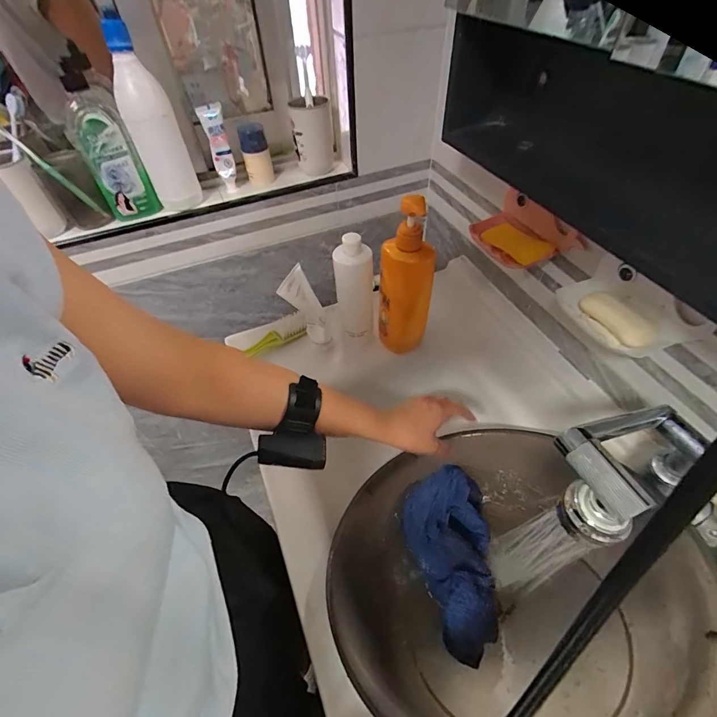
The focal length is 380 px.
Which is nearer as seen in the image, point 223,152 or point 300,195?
point 223,152

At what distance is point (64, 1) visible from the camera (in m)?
0.87

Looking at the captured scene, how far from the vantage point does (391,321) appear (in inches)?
24.85

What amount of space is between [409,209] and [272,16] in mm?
482

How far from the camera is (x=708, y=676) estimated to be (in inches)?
10.80

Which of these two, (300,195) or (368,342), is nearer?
(368,342)

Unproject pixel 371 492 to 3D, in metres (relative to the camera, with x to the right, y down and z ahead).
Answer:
(0.019, 0.189, 0.533)

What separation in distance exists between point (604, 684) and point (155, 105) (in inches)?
36.70

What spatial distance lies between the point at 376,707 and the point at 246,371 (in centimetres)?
31.3

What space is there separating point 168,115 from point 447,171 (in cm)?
54.3

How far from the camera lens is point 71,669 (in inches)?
6.08

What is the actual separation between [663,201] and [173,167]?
0.73 meters

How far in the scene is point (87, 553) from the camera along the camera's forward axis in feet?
0.56

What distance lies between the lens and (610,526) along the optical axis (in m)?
0.28

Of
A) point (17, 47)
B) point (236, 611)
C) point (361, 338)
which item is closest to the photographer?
point (236, 611)

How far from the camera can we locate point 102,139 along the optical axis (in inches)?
22.63

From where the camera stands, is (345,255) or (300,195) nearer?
(345,255)

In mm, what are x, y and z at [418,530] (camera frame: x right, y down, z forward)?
(82, 233, 513)

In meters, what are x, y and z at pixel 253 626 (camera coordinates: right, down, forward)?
(-0.095, 0.241, 0.340)

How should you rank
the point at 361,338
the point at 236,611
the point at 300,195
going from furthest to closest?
the point at 300,195 → the point at 361,338 → the point at 236,611

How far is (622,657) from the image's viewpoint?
1.305 ft

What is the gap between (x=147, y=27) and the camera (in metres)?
0.58

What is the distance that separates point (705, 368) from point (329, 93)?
0.76 m
